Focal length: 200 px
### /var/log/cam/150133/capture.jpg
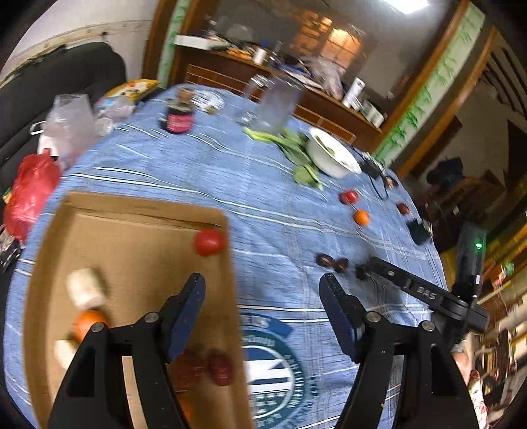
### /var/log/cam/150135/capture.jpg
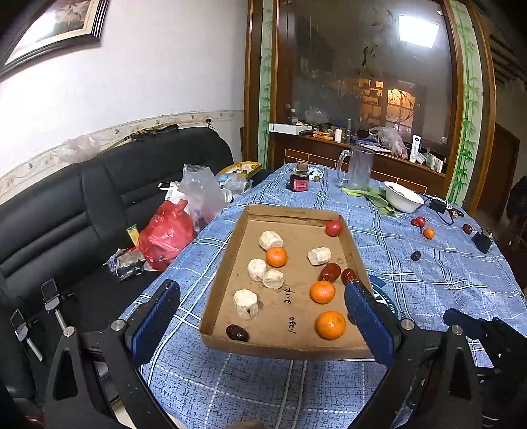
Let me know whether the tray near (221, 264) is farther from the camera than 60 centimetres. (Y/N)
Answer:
N.
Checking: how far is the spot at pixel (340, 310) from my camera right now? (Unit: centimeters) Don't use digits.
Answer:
Twenty-five centimetres.
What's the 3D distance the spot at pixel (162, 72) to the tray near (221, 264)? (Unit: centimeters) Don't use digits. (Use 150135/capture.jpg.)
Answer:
One hundred thirty-eight centimetres.
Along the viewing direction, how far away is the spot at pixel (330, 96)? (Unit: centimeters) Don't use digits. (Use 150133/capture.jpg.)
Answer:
Seventy-nine centimetres.
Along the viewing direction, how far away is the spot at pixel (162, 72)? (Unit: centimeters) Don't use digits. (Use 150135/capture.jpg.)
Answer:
Ninety-five centimetres.
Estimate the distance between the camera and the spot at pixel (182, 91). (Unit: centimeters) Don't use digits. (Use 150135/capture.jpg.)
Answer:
One hundred fifteen centimetres.
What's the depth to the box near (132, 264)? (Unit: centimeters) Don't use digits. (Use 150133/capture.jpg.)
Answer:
Eighteen centimetres.
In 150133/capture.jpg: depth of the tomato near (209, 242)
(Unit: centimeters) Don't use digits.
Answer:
Twenty-one centimetres.
